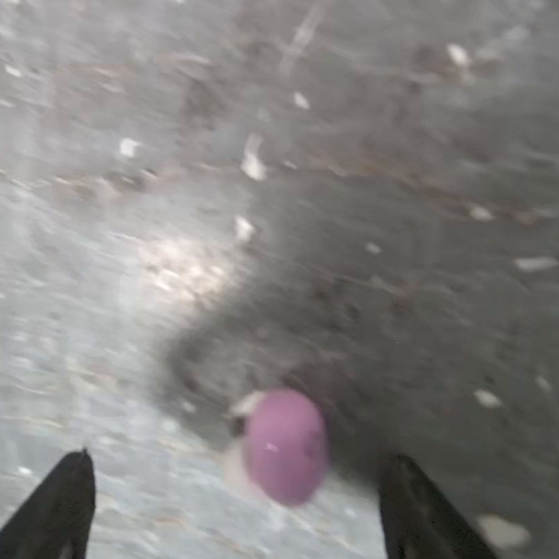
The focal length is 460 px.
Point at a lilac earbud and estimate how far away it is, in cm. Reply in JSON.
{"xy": [288, 457], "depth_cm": 9.8}
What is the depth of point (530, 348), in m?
0.083
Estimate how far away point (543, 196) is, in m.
0.078
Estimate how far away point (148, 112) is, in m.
0.098
